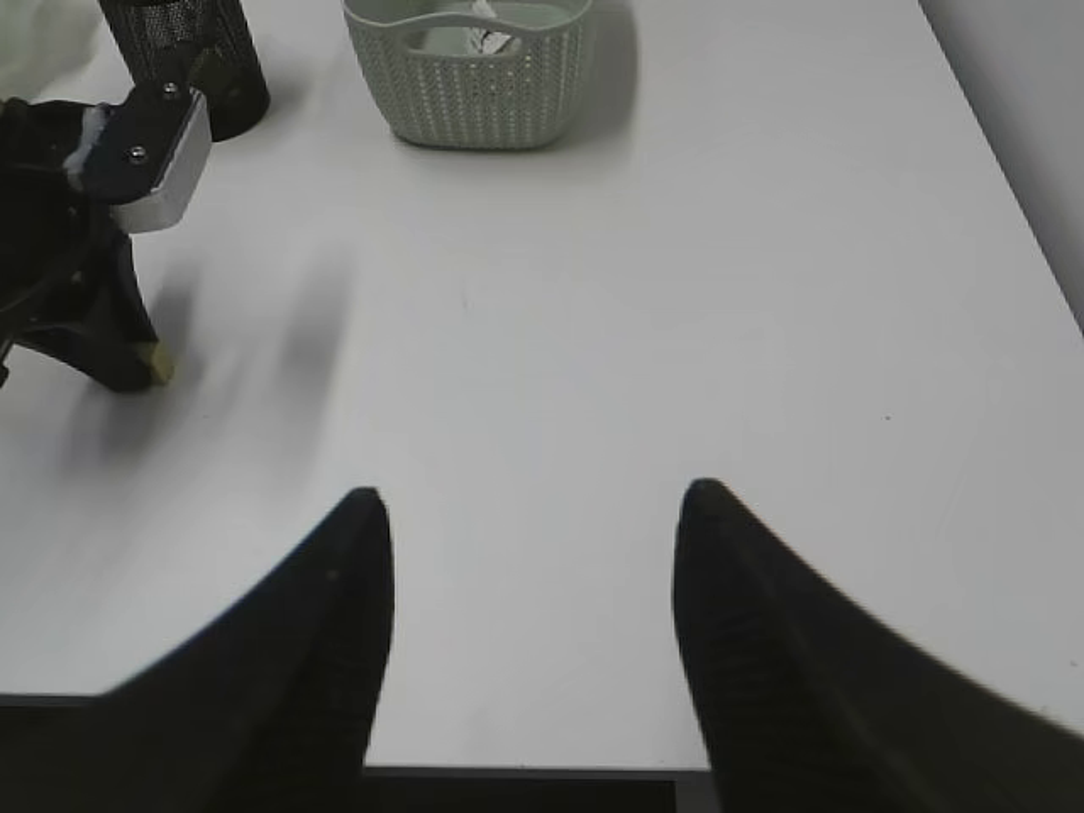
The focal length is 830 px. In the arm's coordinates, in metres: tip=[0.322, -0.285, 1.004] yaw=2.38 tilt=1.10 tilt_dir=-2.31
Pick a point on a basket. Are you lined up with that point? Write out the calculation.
Basket: at (442, 94)
Going straight down, the gripper lands: below the image
Error right in the image ≈ -0.056 m
Error up in the image ≈ 0.376 m
Image right, in the arm's axes = (cos(yaw), sin(yaw)) = (cos(2.38), sin(2.38)) = (-0.724, 0.690)
Image up, in the arm's axes = (-sin(yaw), cos(yaw)) = (-0.690, -0.724)
Move = error right * image right + error up * image up = -0.056 * (-0.724, 0.690) + 0.376 * (-0.690, -0.724) = (-0.219, -0.311) m
Target = tip + move = (0.322, -0.285) + (-0.219, -0.311) = (0.103, -0.596) m
Length of the move = sqrt((-0.219)^2 + (-0.311)^2) = 0.380 m
Lined up (within 0.02 m)? 0.380 >= 0.02, so no
